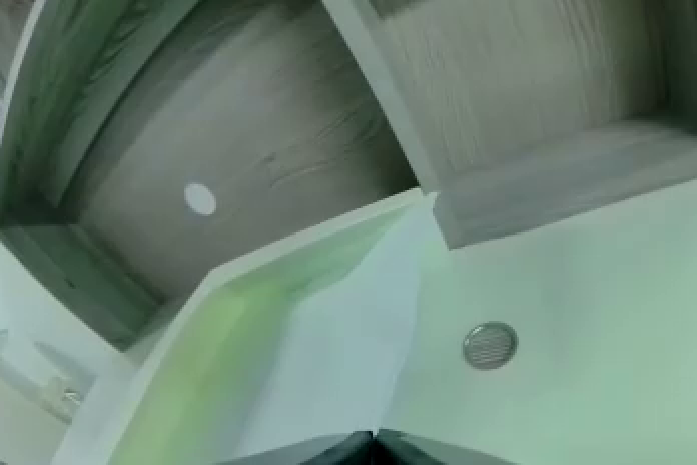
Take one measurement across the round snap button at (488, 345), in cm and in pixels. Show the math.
Actual size ≈ 2.7 cm
Edges: (463, 345), (515, 345)
Apparent size = 515 - 463 = 52 px
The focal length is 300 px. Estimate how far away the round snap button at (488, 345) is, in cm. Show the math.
Distance = focal length × actual size / apparent size = 300 × 2.7 / 52 = 15.6 cm
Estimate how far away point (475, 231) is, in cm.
21.3
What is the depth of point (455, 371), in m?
0.15
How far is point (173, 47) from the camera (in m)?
0.23
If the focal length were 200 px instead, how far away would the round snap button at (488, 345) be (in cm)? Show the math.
Distance = focal length × actual size / apparent size = 200 × 2.7 / 52 = 10.4 cm
